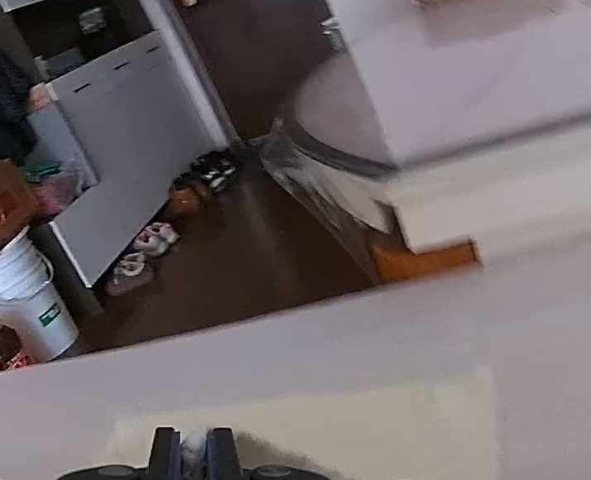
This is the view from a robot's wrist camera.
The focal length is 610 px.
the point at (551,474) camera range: 0.261 metres
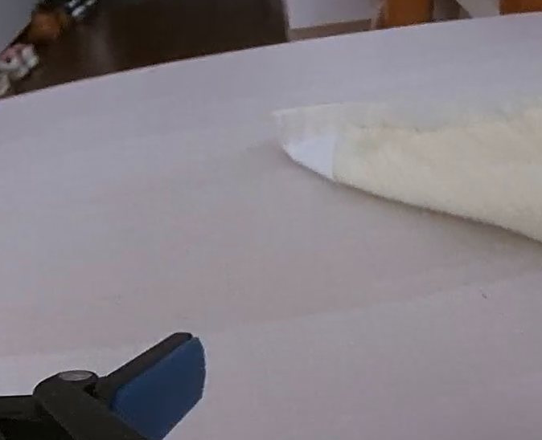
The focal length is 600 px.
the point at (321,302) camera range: 0.230 metres
